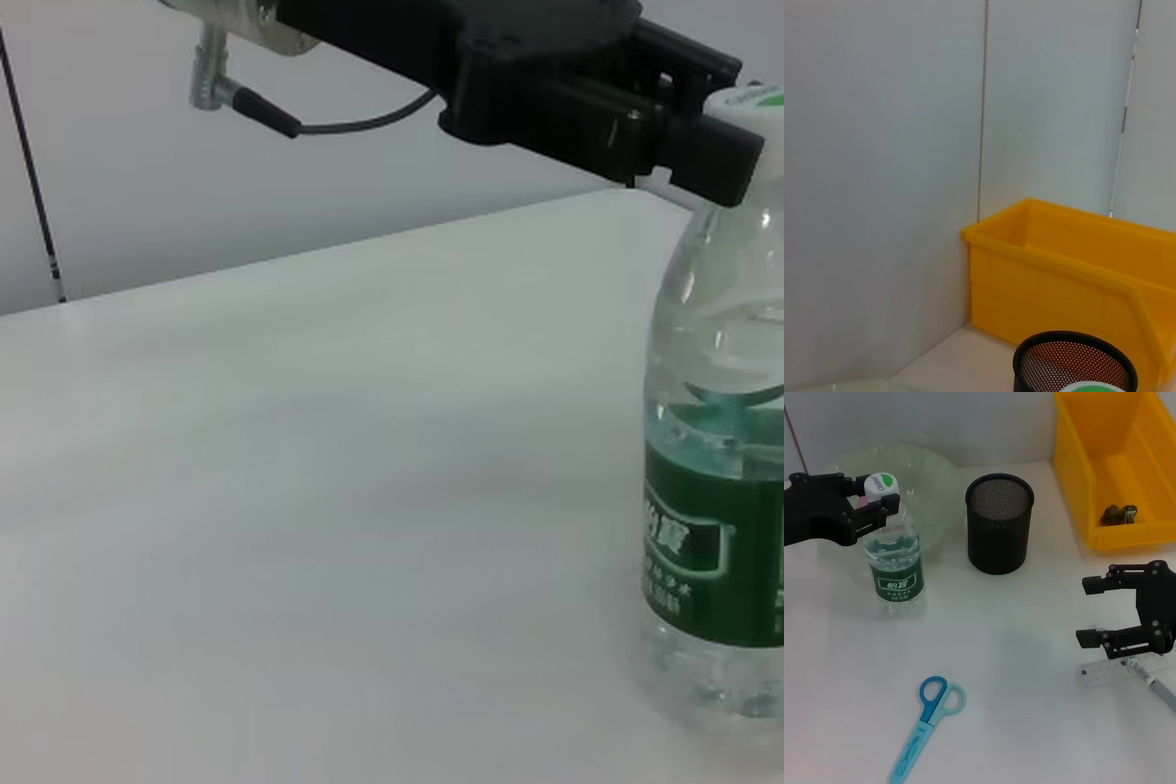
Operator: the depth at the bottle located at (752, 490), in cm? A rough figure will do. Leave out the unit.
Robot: 36
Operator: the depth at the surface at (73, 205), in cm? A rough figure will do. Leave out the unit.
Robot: 85
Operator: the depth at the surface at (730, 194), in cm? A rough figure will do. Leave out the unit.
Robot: 35
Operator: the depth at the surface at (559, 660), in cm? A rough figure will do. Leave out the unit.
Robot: 46
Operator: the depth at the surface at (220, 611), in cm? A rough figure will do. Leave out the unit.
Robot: 51
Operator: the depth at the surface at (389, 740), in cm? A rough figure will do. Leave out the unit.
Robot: 43
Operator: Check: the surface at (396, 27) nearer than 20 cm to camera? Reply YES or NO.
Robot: NO
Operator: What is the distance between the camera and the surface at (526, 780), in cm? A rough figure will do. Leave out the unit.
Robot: 41
